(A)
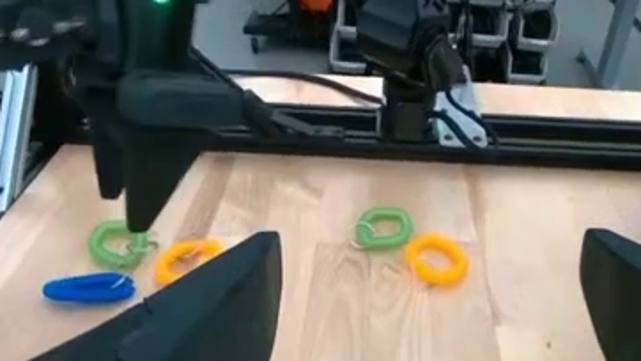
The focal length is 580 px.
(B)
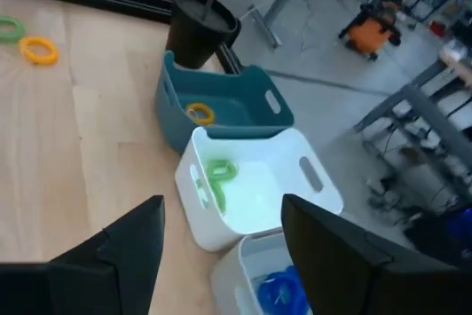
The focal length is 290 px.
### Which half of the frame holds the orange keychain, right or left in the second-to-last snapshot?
right

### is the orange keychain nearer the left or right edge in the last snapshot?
left

